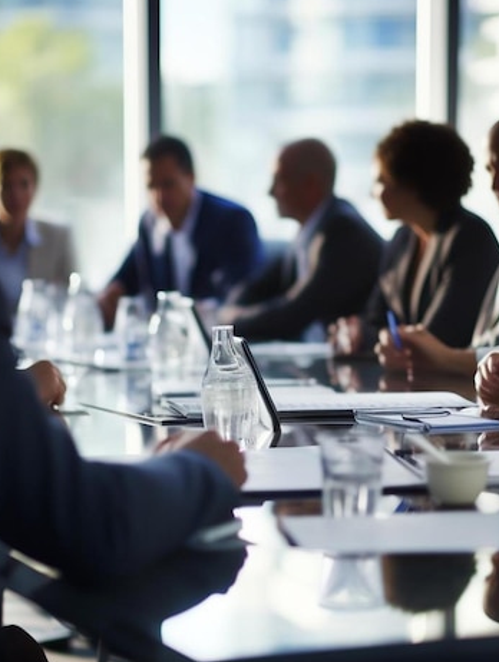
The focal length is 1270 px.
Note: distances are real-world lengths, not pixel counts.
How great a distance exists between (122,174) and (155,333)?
3.65m

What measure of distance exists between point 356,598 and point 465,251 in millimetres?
3257

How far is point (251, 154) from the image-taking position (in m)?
6.89

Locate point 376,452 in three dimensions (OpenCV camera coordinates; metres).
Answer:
(0.14, 0.13, 1.40)

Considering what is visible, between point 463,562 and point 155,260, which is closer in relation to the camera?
point 463,562

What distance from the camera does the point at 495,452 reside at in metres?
1.85

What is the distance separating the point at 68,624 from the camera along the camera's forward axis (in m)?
1.14

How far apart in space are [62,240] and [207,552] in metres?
5.09

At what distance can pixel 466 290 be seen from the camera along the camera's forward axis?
13.8 feet

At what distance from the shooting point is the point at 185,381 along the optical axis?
3031 millimetres

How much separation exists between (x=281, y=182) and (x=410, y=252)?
1057mm

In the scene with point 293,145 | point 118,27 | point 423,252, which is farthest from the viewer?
point 118,27

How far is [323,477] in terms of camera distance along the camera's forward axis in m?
1.43

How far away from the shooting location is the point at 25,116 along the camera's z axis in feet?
22.6

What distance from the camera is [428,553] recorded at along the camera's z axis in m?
1.28

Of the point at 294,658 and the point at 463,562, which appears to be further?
the point at 463,562

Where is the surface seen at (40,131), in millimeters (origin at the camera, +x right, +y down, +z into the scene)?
(-1127, -1080, 6909)

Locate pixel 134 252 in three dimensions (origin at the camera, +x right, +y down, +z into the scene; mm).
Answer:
(-535, -362, 5915)

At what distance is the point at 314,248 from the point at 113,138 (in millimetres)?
2031

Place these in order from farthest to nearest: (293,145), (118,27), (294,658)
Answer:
(118,27) → (293,145) → (294,658)

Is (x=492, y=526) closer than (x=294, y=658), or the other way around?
(x=294, y=658)

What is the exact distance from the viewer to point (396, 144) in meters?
4.60

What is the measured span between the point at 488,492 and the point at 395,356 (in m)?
1.76
